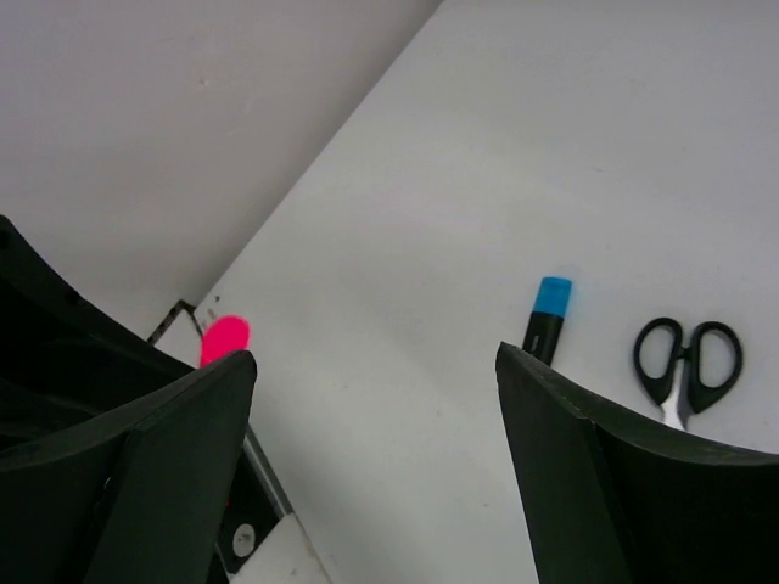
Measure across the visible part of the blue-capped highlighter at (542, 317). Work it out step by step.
Physical size ≈ 2.5 cm
Edge pixels: (531, 314), (562, 323)
Apparent size = √((562 - 531)² + (323 - 314)²) = 32 px
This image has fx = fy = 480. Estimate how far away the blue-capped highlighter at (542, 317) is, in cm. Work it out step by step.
Depth = focal length × physical size / apparent size = 480 × 2.5 / 32 = 37.5 cm
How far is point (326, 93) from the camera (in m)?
0.699
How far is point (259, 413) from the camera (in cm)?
54.0
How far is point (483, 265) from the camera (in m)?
0.452
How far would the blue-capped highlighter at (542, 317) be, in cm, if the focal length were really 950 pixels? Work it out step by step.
Depth = focal length × physical size / apparent size = 950 × 2.5 / 32 = 74.2 cm
